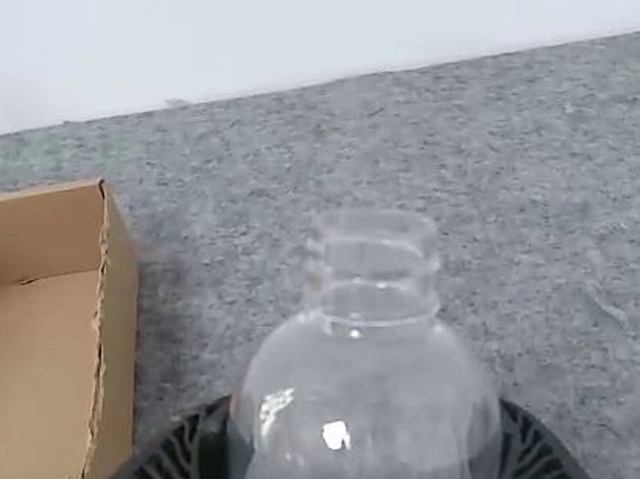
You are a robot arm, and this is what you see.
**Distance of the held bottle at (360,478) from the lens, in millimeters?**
106

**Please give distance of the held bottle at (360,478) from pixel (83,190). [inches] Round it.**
10

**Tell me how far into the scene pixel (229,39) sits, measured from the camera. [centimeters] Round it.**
45

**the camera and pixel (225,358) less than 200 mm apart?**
no

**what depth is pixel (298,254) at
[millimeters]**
359

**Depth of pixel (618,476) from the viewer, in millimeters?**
258

